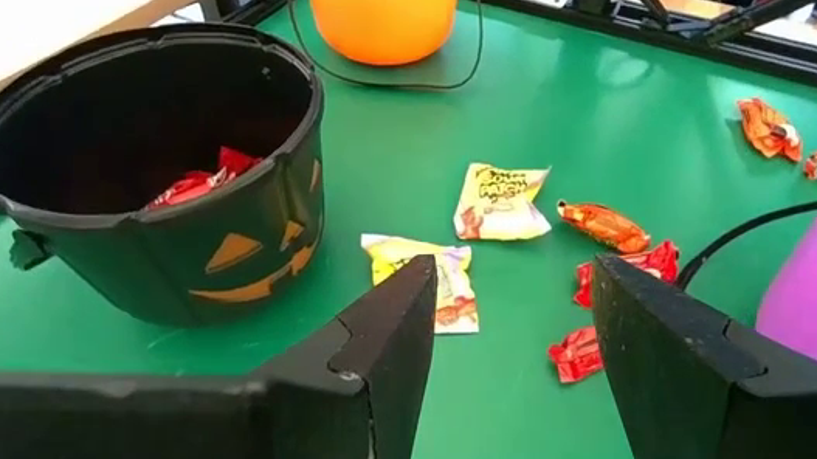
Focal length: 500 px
<question>To keep the red packet at [575, 355] in the shot while discarding one half, left or right, which half goes?</question>
<answer>Left.</answer>
<question>If a ripple spread out evenly in all directions from the camera, which object would it pass first, the orange candy packet at [772, 134] or the red packet at [575, 355]?</question>
<answer>The red packet.</answer>
<question>With x increasing rightward in the image, would sorting the list [the red packet at [575, 355], the orange candy packet at [772, 134]] by descending x leave it unchanged?</question>
<answer>No.</answer>
<question>Scanning the photo from right to left, which object comes up first: the yellow packet at [496, 216] or the orange candy packet at [772, 134]?</question>
<answer>The orange candy packet.</answer>
